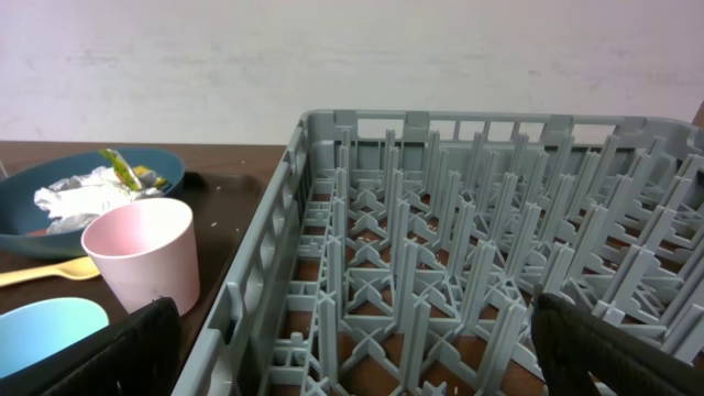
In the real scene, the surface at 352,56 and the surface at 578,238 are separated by 39.6 centimeters, point to point.
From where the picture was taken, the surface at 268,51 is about 54.4 centimeters away.
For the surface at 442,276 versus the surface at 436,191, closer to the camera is the surface at 442,276.
